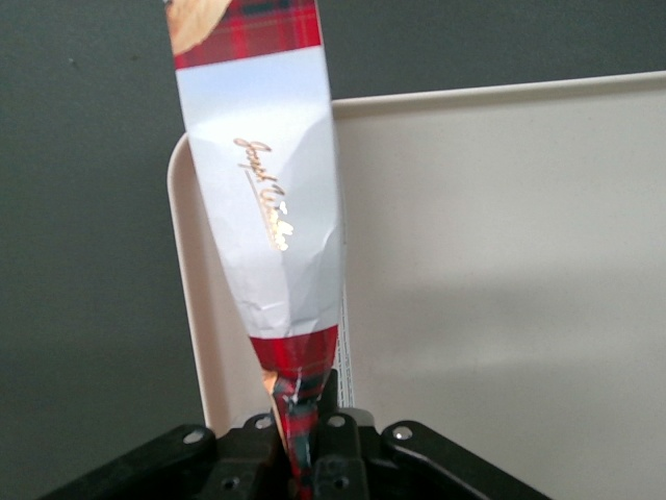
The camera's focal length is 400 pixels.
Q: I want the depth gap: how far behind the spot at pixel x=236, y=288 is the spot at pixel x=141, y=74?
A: 8.5 centimetres.
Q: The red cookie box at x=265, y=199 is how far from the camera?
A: 10.4 centimetres.
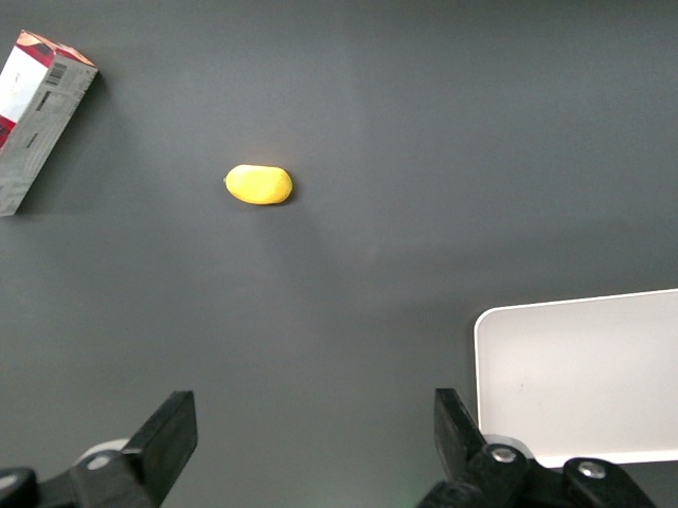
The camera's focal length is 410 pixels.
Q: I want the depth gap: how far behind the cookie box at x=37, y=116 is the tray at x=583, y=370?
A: 11.4 centimetres.
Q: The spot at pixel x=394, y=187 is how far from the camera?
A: 55.2 centimetres.
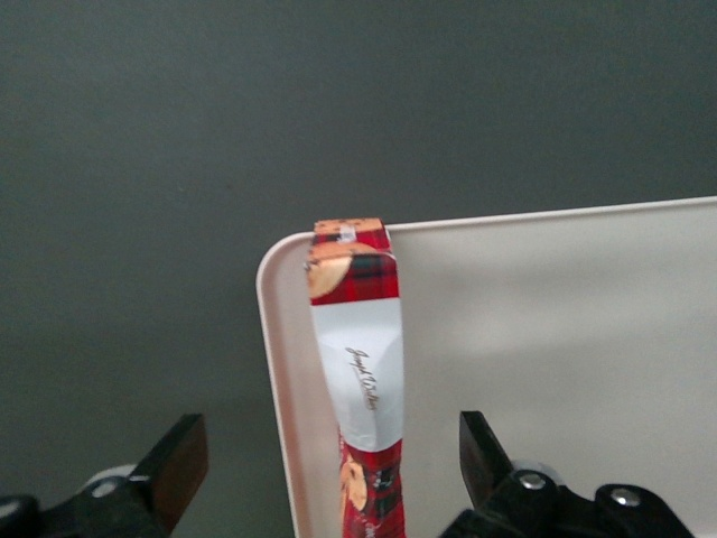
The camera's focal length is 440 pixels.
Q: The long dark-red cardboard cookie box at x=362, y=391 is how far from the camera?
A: 17.7 centimetres.
